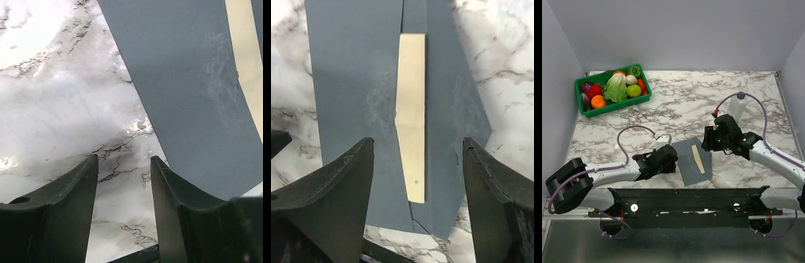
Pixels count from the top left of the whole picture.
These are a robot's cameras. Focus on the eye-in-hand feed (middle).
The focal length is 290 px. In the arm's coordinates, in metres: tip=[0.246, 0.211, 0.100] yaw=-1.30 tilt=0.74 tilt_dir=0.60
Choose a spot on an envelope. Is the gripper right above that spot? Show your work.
Envelope: at (354, 76)
Where the gripper would land: (452, 112)
Offset right in the picture ≈ -0.087 m
Offset up in the picture ≈ 0.028 m
Picture right, in the arm's axes = (cos(yaw), sin(yaw)) = (cos(-1.30), sin(-1.30)) = (0.267, -0.964)
Picture up, in the arm's axes = (-sin(yaw), cos(yaw)) = (0.964, 0.267)
Move = offset right · picture right + offset up · picture up = -0.087 · (0.267, -0.964) + 0.028 · (0.964, 0.267) = (0.004, 0.091) m
Target = tip + move = (0.246, 0.211) + (0.004, 0.091) = (0.250, 0.302) m
Length of the move = √(0.004² + 0.091²) = 0.091 m
Lined up (within 0.02 m)? 0.091 ≥ 0.02, so no
